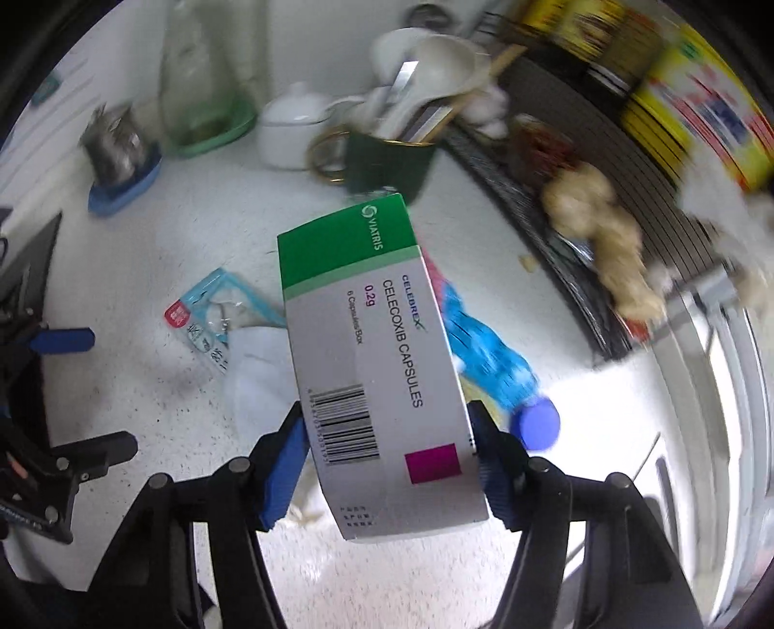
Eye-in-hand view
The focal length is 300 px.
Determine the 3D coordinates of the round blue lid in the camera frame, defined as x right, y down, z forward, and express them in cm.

(12.2, 7.7, 21.7)

